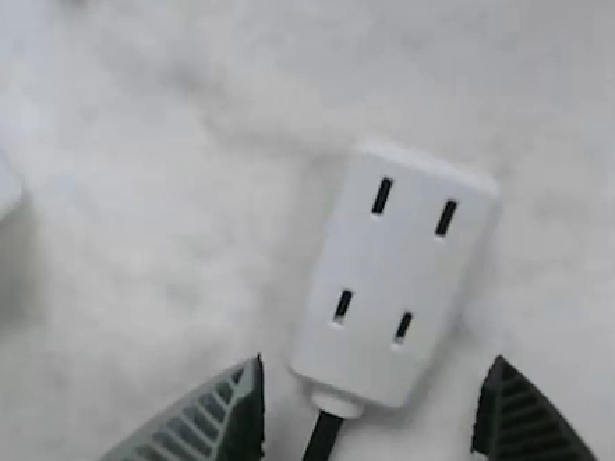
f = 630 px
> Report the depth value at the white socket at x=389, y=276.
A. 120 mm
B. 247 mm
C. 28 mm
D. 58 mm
A
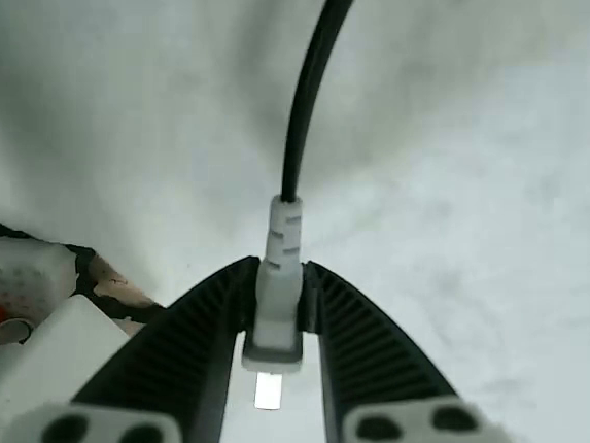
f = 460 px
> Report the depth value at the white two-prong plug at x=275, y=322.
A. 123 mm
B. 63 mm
A
